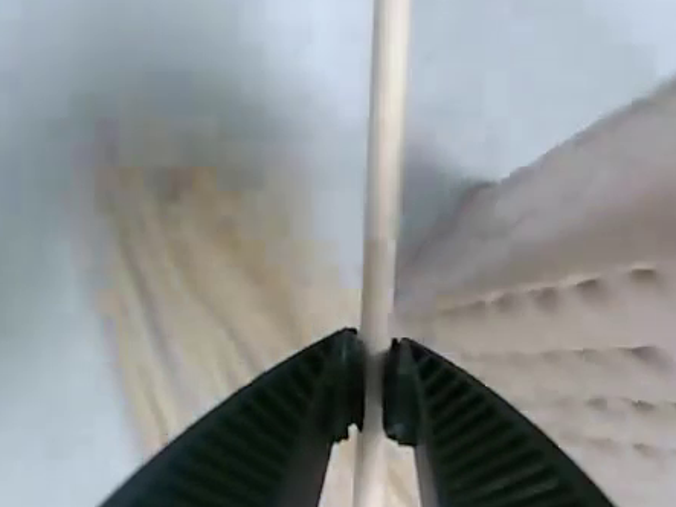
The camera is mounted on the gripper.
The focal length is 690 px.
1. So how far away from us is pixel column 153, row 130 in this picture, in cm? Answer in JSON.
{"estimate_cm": 23.4}
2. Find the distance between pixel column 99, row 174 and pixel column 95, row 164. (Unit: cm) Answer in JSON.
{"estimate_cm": 0.4}
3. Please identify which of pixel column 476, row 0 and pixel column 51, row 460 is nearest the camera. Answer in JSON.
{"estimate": "pixel column 51, row 460"}
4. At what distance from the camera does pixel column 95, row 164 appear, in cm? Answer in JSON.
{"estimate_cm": 22.8}
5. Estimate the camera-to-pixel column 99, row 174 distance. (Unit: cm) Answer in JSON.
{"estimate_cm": 22.8}
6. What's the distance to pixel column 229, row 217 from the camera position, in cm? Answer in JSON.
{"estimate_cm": 23.5}
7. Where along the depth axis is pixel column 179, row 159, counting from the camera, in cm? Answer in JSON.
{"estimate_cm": 23.4}
